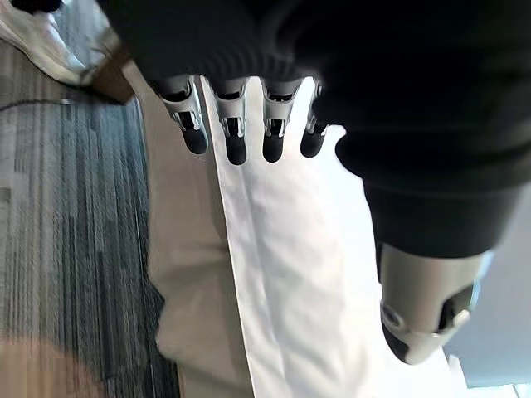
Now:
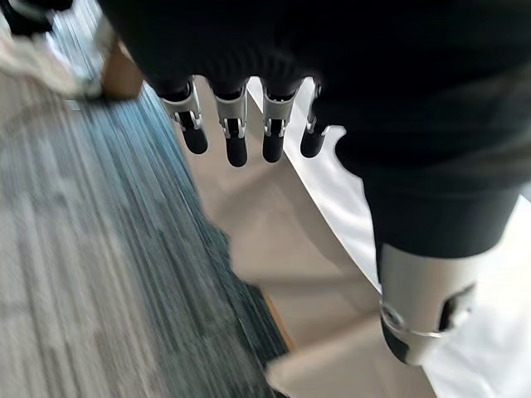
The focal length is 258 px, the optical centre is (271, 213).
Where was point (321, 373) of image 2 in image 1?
out of view
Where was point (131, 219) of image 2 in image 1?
[74, 233]
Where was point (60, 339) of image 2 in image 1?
out of view
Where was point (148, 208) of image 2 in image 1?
[97, 224]
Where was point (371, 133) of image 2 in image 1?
on the gripper
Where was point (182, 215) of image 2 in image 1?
[129, 239]
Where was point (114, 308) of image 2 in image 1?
[23, 331]
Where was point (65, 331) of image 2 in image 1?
out of view
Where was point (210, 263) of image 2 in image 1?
[142, 297]
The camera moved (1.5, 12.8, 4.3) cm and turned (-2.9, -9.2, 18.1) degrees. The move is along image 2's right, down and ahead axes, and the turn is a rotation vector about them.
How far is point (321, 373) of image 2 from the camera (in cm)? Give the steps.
In image 1: out of view, so can't triangulate
Depth ≈ 27.1 cm
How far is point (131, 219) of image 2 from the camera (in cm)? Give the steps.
In image 1: (74, 233)
Lens distortion: small
With the camera's turn undone = (74, 233) rotated by (2.9, 9.2, -18.1) degrees = (145, 267)
Shift in y = 267 - 219 = 48 px
Pixels from centre = 267 - 213 = 54 px
Depth = (focal length × move down - pixels from centre × move ahead) / shift = (258 × 12.8 - 54 × 4.3) / 48 = (3302.4 - 232.2) / 48 = 3070.2 / 48 = 64.0 cm
